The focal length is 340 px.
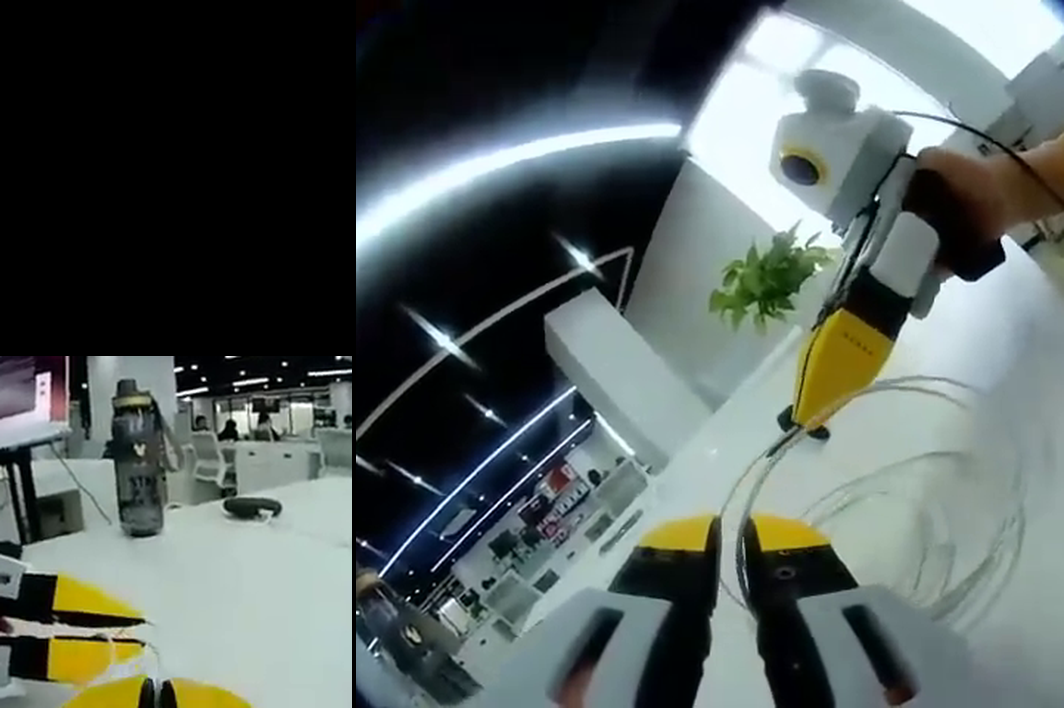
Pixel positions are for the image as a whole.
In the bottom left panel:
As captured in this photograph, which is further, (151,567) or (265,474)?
(265,474)

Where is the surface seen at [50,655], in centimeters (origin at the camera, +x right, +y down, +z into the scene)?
(-6.2, 6.2, 15.3)

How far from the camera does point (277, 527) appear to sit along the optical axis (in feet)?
1.812

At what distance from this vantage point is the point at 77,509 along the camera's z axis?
219.4cm

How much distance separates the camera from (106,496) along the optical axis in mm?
2215

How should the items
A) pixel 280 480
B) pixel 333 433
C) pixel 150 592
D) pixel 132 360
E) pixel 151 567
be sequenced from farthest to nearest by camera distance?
1. pixel 132 360
2. pixel 280 480
3. pixel 333 433
4. pixel 151 567
5. pixel 150 592

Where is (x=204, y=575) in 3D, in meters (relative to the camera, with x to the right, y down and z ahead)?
(0.033, 0.049, 0.379)

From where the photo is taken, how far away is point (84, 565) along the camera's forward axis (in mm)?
431

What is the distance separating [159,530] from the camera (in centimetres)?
55.1

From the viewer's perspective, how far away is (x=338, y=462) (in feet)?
7.469

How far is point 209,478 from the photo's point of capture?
11.215 ft

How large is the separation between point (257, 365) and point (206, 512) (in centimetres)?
542.7

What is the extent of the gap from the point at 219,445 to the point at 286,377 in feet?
9.485

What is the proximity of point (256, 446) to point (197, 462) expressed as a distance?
0.789 meters

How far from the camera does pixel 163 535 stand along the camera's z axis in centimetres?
54.5

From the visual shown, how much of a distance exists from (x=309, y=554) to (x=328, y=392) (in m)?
5.658

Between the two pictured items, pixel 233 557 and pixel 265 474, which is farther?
pixel 265 474
